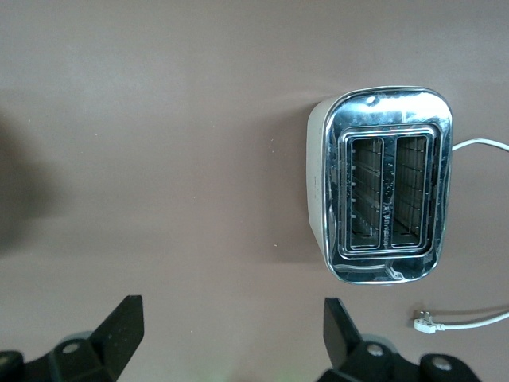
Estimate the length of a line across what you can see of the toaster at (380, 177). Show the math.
True size ≈ 24.4 cm
Endpoints: (326, 264), (434, 91)
Size in the image = √((434 - 326)² + (264 - 91)²) = 204 px
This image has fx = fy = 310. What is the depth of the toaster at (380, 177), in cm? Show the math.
Distance = focal length × true size / size in the image = 310 × 24.4 / 204 = 37.1 cm
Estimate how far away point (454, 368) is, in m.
0.09
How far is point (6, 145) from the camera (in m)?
0.54
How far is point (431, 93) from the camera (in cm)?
34.7
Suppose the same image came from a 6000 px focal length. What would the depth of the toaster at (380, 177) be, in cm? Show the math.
Distance = focal length × true size / size in the image = 6000 × 24.4 / 204 = 717.6 cm
